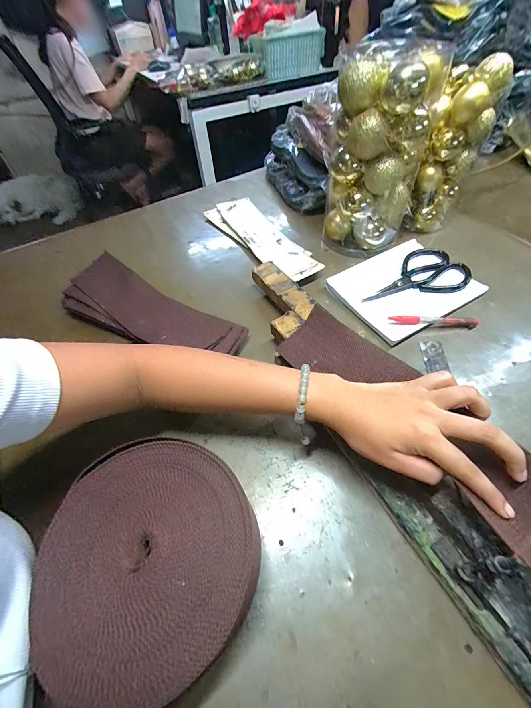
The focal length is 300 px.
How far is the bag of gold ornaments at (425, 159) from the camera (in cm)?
49.2
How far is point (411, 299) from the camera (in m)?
0.470
